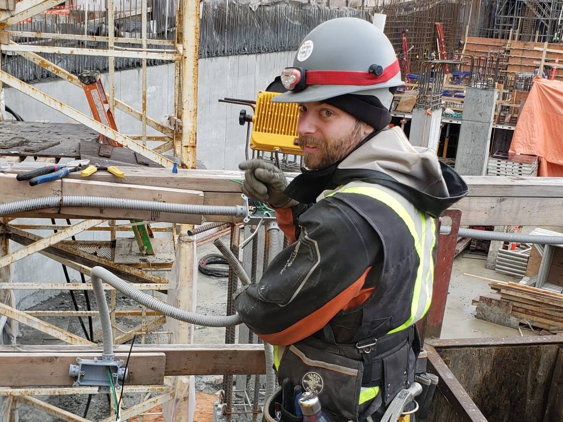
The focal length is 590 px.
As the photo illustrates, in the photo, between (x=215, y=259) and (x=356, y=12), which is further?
(x=356, y=12)

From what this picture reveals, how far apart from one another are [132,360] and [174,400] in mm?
2402

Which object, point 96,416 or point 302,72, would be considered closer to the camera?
point 302,72

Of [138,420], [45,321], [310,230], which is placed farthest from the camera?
[45,321]

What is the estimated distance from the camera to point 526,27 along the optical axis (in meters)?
29.0

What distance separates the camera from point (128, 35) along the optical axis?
1048 centimetres

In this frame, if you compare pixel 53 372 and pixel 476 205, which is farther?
pixel 476 205

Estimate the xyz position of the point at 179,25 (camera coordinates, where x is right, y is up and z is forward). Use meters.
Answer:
(-1.11, 2.02, 6.34)

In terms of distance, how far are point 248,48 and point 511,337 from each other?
11.7 meters

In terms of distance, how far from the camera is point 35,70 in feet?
27.1

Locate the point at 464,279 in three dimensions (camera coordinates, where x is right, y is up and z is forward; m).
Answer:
(3.93, -1.47, 12.55)

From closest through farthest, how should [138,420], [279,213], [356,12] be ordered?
1. [279,213]
2. [138,420]
3. [356,12]

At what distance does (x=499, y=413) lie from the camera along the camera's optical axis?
3713 mm

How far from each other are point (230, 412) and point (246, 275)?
178 cm

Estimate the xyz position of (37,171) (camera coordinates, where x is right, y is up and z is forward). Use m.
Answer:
(-1.05, 0.17, 2.51)

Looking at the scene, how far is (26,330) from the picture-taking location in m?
8.41

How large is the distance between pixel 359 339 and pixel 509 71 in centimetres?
2324

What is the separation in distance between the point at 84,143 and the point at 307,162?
320 centimetres

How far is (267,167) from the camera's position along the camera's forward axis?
2.23 m

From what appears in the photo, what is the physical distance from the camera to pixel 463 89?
66.8 feet

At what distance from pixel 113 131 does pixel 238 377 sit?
366cm

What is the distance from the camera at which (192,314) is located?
2.29m

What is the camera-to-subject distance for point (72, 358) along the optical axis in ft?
7.92
